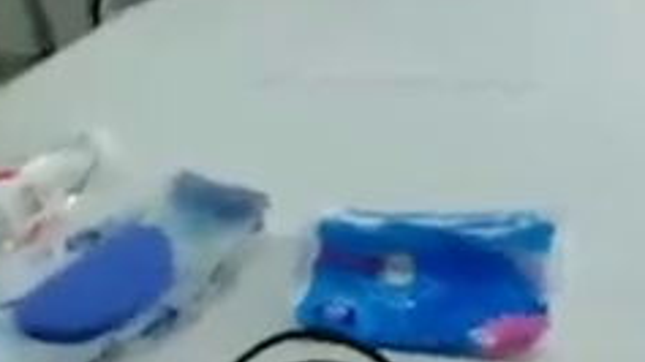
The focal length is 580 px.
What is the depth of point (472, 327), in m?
0.265
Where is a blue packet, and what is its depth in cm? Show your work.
Location: (406, 281)
Endpoints: (308, 284), (548, 284)
Size in the image = 548 − 308 = 240 px
Actual size ≈ 12.6 cm
Distance = focal length × actual size ÷ size in the image = 580 × 12.6 ÷ 240 = 30.4 cm
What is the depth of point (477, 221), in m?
0.312
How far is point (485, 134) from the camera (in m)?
0.438
